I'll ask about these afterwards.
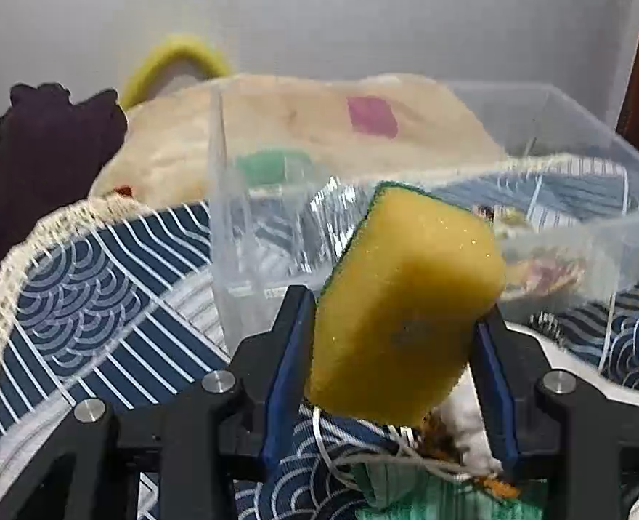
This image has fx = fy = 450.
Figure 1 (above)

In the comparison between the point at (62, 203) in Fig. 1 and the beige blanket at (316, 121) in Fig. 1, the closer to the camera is the beige blanket at (316, 121) in Fig. 1.
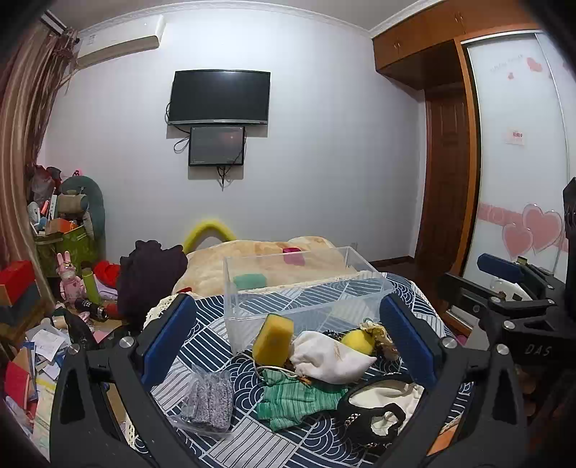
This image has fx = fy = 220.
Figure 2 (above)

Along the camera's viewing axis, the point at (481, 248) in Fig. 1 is 3.9 in out.
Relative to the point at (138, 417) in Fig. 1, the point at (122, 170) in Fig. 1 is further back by 20.1 in.
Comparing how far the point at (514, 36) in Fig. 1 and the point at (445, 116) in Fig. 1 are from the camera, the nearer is the point at (445, 116) in Fig. 1.
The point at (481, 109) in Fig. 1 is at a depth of 11.7 in.
